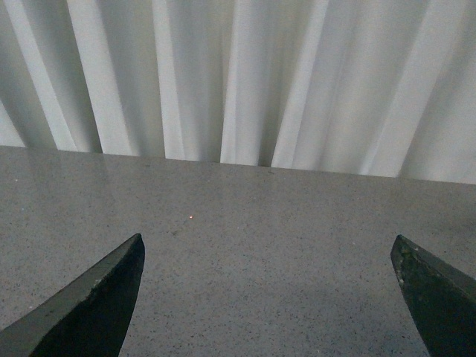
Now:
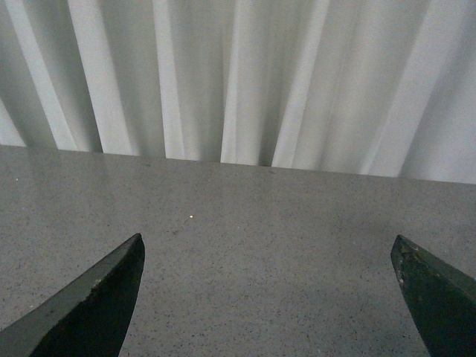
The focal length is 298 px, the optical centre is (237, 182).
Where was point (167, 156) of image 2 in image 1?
[167, 157]
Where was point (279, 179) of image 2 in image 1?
[278, 179]
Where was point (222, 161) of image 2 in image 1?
[222, 161]
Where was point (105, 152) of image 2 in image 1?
[104, 152]
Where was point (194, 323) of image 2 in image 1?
[193, 323]
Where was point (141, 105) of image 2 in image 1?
[141, 105]
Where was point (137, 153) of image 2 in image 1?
[136, 154]
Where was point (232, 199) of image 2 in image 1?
[231, 200]
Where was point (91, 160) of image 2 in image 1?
[90, 160]
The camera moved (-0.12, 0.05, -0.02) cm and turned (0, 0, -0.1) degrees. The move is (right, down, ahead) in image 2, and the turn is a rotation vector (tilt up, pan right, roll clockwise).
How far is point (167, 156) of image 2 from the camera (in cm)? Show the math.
Match in image 1: (167, 157)
Lens distortion: small
With the camera's turn undone = (167, 157) rotated by (0, 0, 0.1) degrees = (167, 157)
Disparity in y = 157 - 156 = 1 px, too small to triangulate
Depth ≈ 71.6 cm
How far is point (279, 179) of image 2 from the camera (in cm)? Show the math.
Match in image 1: (278, 179)
Lens distortion: small
With the camera's turn undone = (278, 179) rotated by (0, 0, 0.1) degrees = (278, 179)
Disparity in x = 278 - 279 = -1 px, too small to triangulate
Depth ≈ 64.5 cm
